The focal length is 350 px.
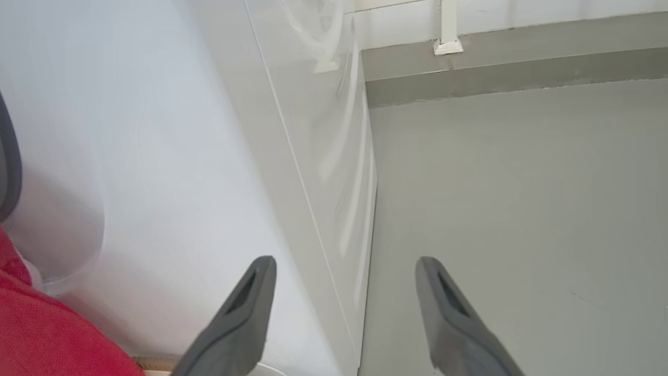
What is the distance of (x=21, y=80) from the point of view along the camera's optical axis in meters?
0.169

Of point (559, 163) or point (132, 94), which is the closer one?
point (132, 94)

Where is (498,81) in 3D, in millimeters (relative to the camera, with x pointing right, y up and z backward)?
(382, 246, -828)

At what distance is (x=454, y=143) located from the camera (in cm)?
72.0

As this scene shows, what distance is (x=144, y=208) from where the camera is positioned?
19.2 cm

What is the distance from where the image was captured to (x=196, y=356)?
63 millimetres

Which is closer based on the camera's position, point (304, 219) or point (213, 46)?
point (213, 46)

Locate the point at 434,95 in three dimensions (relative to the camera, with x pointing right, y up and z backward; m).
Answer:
(0.244, 0.221, -0.865)

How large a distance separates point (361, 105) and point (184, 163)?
38.3cm

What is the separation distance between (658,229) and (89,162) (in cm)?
64.9

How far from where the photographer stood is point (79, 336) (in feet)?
0.797

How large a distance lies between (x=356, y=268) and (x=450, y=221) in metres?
0.224

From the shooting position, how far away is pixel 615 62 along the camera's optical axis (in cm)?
76.7

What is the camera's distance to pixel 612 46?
0.773 metres

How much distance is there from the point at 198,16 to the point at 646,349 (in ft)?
1.669

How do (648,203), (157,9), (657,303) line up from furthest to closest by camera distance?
1. (648,203)
2. (657,303)
3. (157,9)

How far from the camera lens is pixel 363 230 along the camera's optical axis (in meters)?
0.462

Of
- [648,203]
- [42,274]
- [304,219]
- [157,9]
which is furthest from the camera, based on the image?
[648,203]

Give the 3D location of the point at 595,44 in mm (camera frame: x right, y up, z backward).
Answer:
(591, 325, -796)

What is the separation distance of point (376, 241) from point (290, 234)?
36.5 centimetres

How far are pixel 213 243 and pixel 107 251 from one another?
3.25 inches

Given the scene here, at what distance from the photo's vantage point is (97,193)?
19.8 centimetres

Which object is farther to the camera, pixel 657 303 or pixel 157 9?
pixel 657 303
